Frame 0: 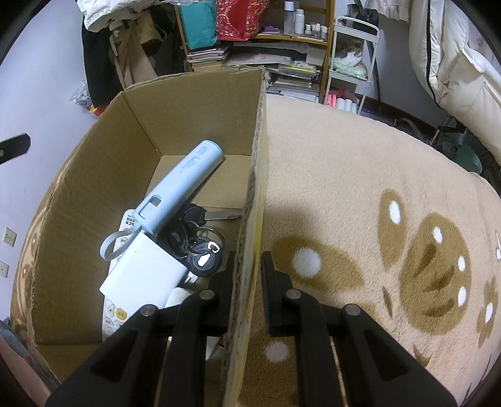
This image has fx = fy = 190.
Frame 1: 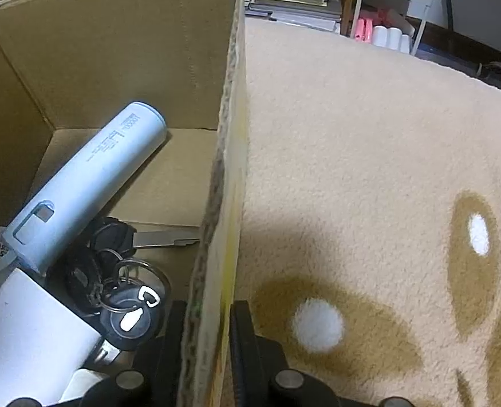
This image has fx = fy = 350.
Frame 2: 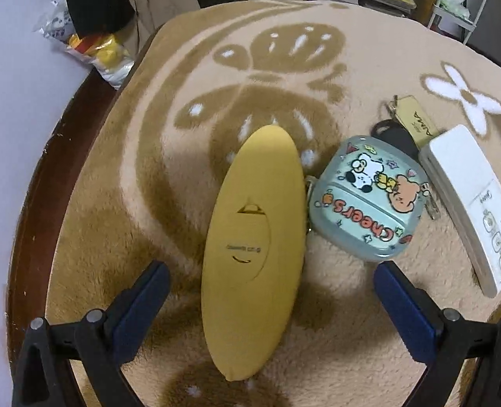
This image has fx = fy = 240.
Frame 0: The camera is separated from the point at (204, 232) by 0.177 metres.
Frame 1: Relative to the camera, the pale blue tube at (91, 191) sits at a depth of 0.162 metres.
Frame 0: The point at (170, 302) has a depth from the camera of 0.127 metres.
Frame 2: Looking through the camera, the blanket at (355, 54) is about 0.166 metres away.
